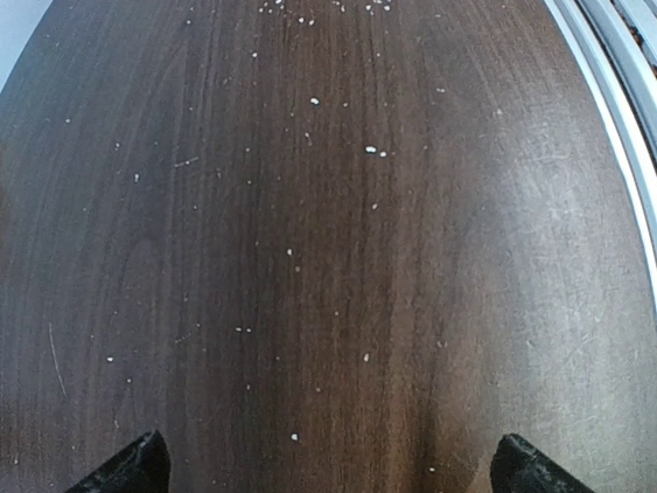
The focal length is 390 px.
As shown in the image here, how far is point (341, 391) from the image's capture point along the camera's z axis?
0.528 feet

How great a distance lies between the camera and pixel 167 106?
0.853 ft

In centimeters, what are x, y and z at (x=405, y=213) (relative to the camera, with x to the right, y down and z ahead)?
(3.5, -1.5, 17.8)

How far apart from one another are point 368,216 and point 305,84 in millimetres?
98

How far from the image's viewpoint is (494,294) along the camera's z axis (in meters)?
0.154

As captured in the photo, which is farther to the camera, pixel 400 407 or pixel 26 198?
pixel 26 198

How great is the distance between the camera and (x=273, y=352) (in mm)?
176

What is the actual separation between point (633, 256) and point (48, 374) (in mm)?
355

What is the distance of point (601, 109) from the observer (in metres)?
0.163

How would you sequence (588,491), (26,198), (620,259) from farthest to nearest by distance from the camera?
(26,198), (620,259), (588,491)

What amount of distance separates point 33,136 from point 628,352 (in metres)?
0.521

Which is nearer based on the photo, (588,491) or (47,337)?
(588,491)

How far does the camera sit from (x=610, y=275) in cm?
14.0

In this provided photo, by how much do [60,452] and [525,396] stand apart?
280 millimetres

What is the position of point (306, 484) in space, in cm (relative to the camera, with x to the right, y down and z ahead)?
(-1.0, 10.4, 15.1)

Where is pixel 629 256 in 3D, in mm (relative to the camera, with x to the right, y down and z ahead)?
(133, 3, 139)

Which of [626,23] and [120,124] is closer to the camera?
[626,23]

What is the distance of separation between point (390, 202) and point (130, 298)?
0.524 ft

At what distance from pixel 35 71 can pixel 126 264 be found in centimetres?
42.4

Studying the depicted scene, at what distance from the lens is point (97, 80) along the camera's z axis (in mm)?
318

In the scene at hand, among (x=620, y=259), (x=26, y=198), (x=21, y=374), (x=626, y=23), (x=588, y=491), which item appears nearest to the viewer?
(x=588, y=491)

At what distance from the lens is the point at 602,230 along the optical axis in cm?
14.6

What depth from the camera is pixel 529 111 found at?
175mm
